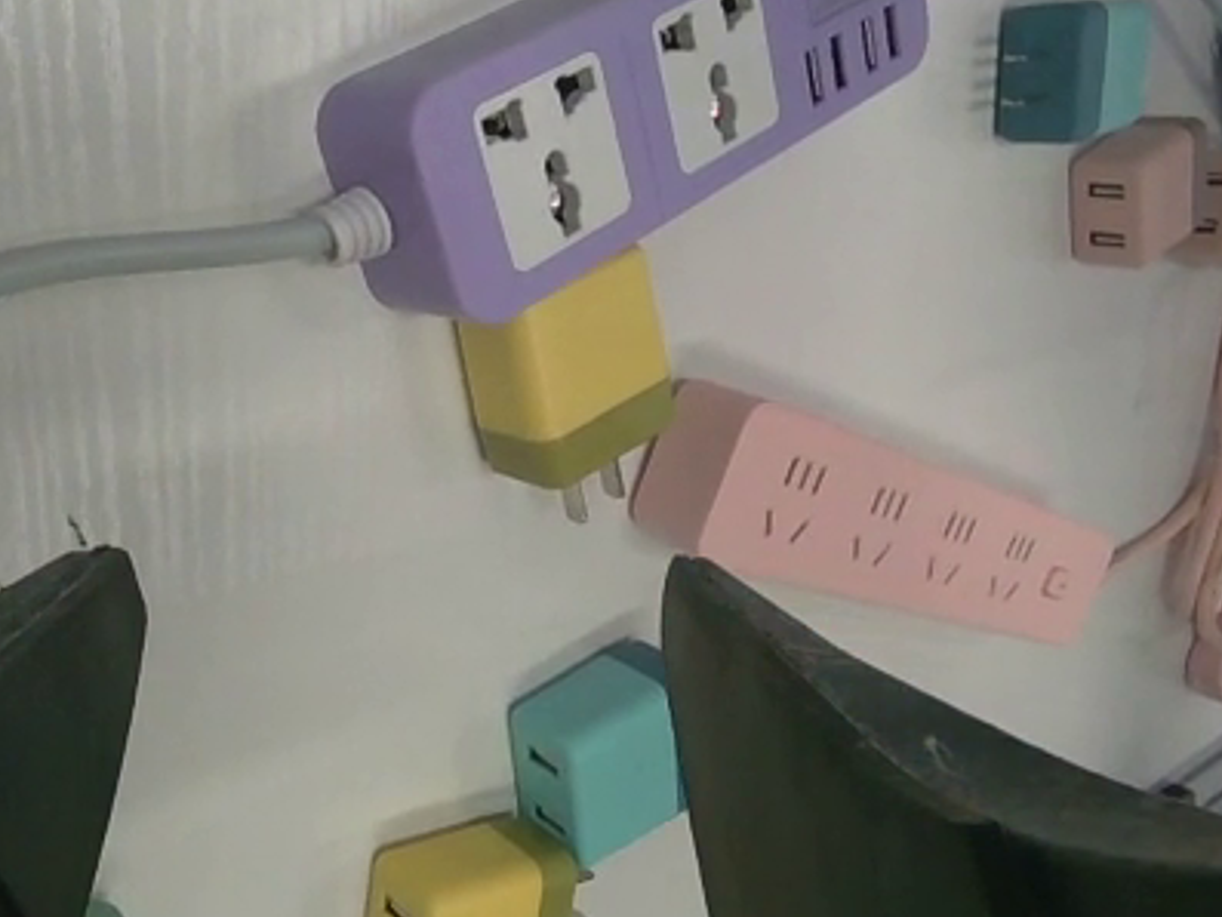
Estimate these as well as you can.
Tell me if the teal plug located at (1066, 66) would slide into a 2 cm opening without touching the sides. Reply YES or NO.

NO

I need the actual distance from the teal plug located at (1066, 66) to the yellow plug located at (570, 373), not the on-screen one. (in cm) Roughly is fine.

22

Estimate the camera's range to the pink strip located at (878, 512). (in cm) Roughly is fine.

33

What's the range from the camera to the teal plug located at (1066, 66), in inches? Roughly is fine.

14

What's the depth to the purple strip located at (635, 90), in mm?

243

